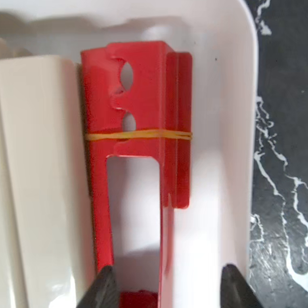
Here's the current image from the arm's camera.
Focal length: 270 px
Work out how far the spot at 174,205 is from the camera's viewpoint.
Roughly 5.0 in
How much distance separates the camera from the red pliers near 129,172?
Roughly 5.5 in
Give me the direct distance from the red pliers near 129,172 to the spot at 110,276.
Roughly 2.1 in
Guess how far the spot at 57,0 is from the lens.
Roughly 4.1 in
How far is the spot at 164,289 away from the spot at 57,0?
Roughly 4.8 in
Quick one: the spot at 300,61 nearer the lens than the spot at 126,201? Reply YES or NO.
YES
what is distance of the spot at 110,276 to the camera
Roughly 3.7 in
